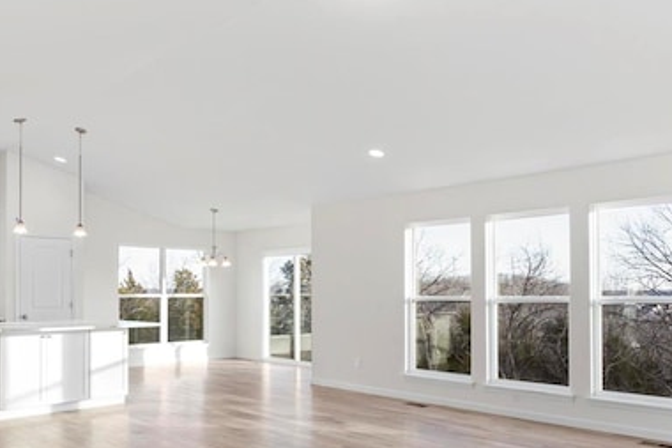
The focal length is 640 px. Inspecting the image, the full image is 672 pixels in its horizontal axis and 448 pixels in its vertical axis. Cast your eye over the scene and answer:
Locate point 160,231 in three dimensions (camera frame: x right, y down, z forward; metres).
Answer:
(-3.02, 0.13, 10.93)

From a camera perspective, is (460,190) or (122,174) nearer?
(460,190)

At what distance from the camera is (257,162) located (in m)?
7.43

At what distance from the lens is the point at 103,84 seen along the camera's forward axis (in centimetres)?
553

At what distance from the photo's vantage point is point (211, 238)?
11.6 meters

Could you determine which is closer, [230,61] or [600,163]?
[230,61]

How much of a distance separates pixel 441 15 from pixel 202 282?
8.53m

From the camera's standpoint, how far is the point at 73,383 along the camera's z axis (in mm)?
6418

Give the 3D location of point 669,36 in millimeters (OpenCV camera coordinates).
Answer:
(1907, -1063, 3886)

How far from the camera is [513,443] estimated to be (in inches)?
205

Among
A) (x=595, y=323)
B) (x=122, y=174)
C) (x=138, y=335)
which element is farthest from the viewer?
(x=138, y=335)

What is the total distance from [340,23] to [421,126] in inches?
68.1

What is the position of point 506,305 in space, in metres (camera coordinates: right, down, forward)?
(1.76, 0.85, 6.68)

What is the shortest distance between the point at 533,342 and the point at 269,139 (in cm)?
334

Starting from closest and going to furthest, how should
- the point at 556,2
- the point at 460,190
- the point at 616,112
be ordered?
the point at 556,2, the point at 616,112, the point at 460,190

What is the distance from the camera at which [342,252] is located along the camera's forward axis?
27.1ft

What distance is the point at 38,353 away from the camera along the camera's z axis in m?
6.20

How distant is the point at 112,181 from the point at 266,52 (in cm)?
521

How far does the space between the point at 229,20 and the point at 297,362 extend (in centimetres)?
745

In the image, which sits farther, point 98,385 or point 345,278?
point 345,278

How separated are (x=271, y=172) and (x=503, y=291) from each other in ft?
9.84

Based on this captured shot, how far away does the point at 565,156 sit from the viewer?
587cm

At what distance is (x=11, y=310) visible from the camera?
795 centimetres
